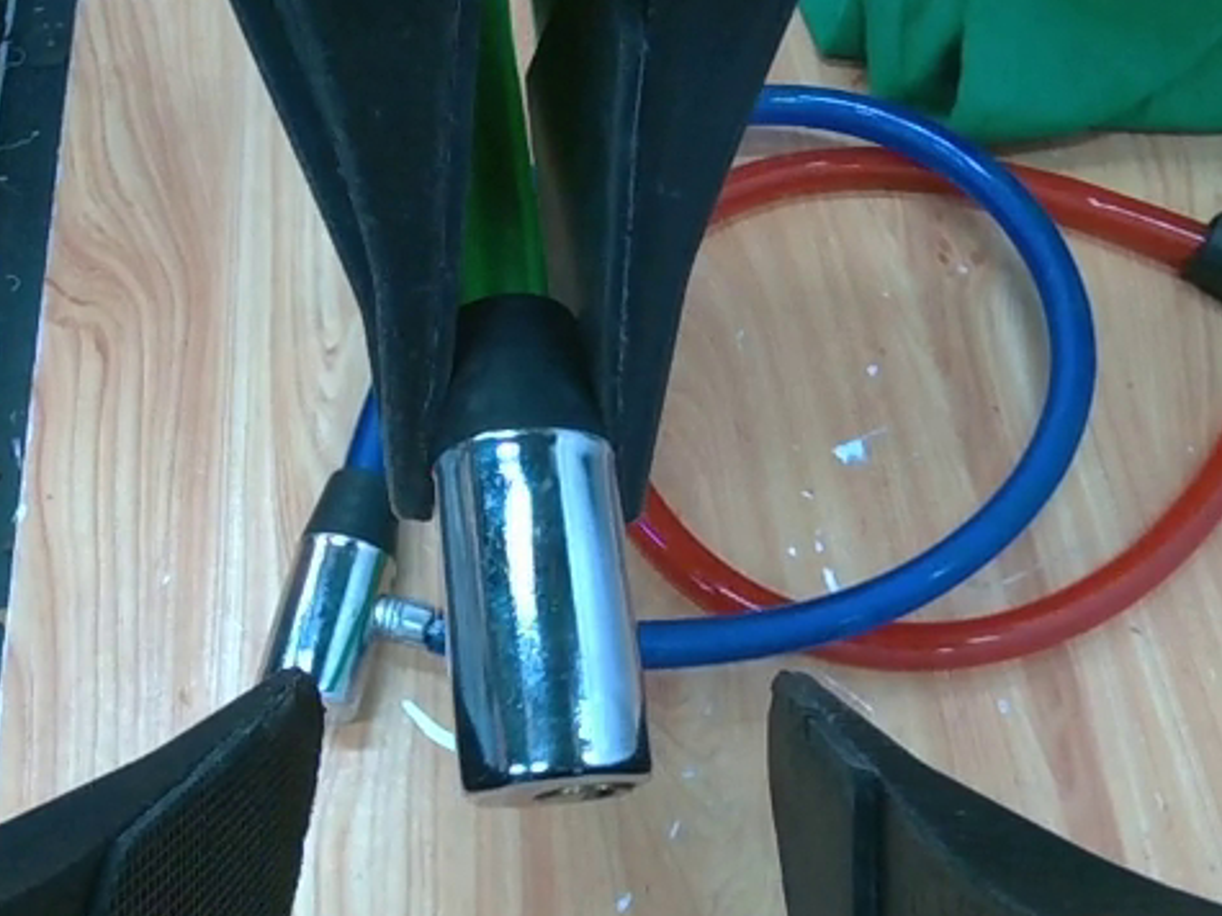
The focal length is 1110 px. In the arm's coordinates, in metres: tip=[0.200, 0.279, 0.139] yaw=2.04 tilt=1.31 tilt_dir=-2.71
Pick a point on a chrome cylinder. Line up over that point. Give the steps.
Chrome cylinder: at (541, 626)
Spot straight below the gripper: (545, 701)
Gap right in the picture ≈ -0.004 m
Gap up in the picture ≈ -0.004 m
Picture right, in the arm's axes = (cos(yaw), sin(yaw)) = (cos(2.04), sin(2.04)) = (-0.452, 0.892)
Picture up, in the arm's axes = (-sin(yaw), cos(yaw)) = (-0.892, -0.452)
Move = gap right × picture right + gap up × picture up = -0.004 × (-0.452, 0.892) + (-0.004) × (-0.892, -0.452) = (0.005, -0.002) m
New position = tip + move = (0.200, 0.279) + (0.005, -0.002) = (0.205, 0.277) m
Length of the move = √(0.005² + (-0.002)²) = 0.005 m
Lined up before the move (within 0.02 m)? 0.005 < 0.02, so yes
